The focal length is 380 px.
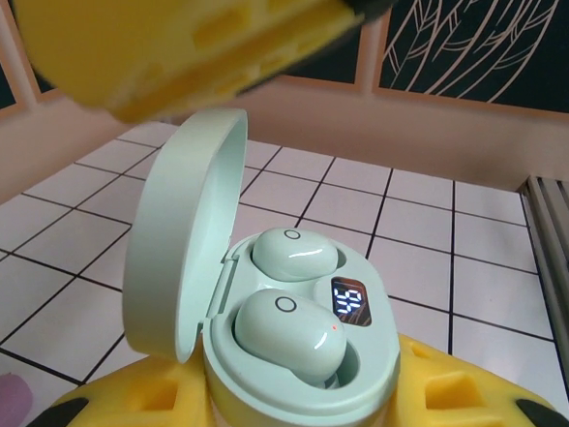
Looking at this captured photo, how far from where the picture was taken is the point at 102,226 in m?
0.502

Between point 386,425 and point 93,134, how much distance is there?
2.419 ft

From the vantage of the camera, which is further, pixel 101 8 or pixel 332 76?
pixel 332 76

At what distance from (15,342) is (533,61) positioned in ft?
2.415

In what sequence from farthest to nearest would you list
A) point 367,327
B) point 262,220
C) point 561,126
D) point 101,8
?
point 561,126 > point 262,220 > point 367,327 > point 101,8

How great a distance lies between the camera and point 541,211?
0.555m

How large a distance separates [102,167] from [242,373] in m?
0.637

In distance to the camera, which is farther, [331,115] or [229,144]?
[331,115]

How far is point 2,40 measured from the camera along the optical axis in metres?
0.509

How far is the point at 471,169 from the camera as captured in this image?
670 millimetres

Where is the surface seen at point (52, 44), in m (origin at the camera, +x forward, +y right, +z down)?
(0.058, -0.035, -0.026)

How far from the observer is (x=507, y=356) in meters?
0.358

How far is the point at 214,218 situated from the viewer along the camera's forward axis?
100mm

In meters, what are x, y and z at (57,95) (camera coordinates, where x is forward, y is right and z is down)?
(0.603, -0.357, -0.186)

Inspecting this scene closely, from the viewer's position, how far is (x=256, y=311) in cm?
7.1

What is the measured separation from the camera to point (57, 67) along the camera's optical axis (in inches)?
2.37

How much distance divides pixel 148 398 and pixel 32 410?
1.077ft

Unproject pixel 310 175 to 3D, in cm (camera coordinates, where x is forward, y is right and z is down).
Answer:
(62.1, 4.2, -6.1)

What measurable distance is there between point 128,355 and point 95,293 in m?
0.094

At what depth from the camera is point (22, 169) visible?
570mm

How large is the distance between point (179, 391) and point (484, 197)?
615mm

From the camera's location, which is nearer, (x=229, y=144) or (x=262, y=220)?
(x=229, y=144)

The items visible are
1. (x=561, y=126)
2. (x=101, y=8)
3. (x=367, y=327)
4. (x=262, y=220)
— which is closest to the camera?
(x=101, y=8)
